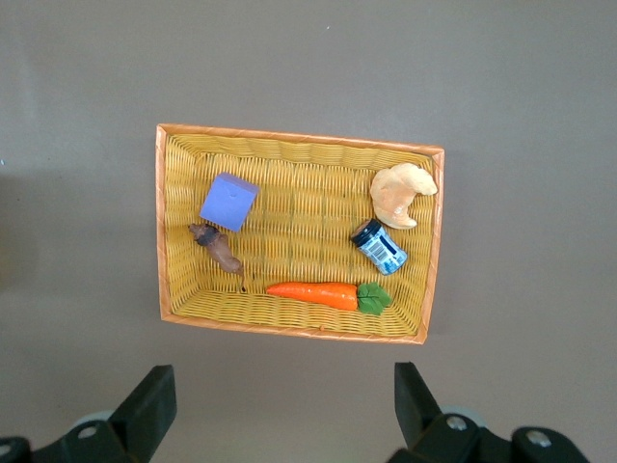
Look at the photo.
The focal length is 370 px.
**Question:** How far are you from the purple cube? Measure from the fingertips. [cm]
**Answer:** 37.8

**Question:** Relative to the gripper, how far over to the left or right is the brown basket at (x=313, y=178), in cm?
**Answer:** 1.9 to the right

**Question:** What is the projected distance from the fingertips to the brown basket along the approach direction, in cm?
**Answer:** 41.2

